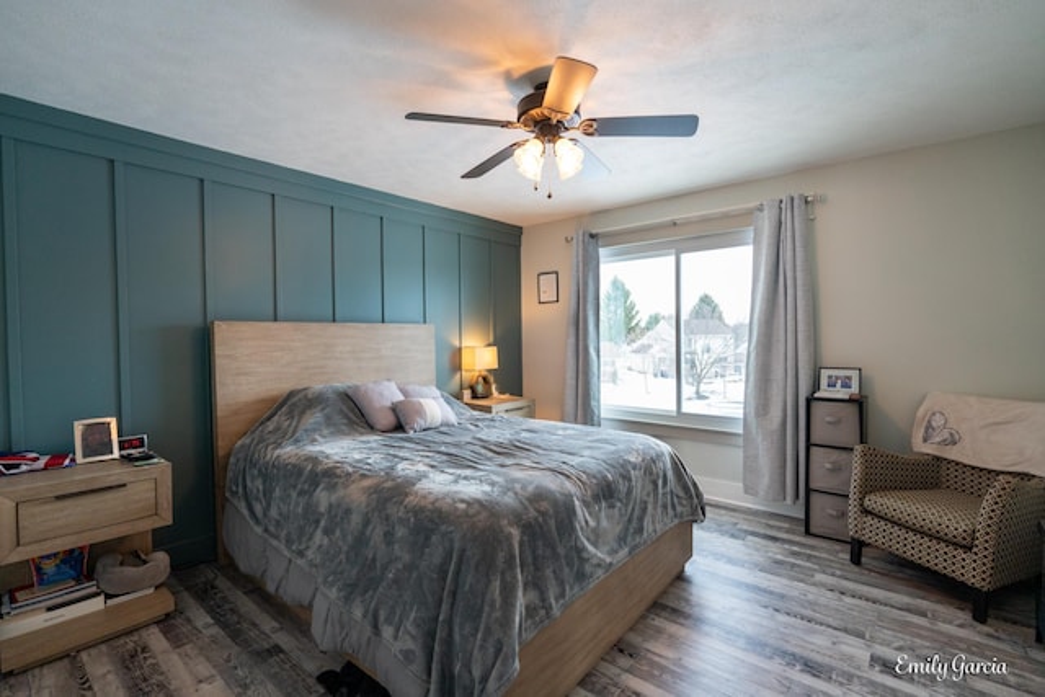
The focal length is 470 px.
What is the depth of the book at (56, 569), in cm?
231.2
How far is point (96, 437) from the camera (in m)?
2.420
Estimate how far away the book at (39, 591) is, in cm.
219.2
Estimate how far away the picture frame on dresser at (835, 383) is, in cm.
331.8
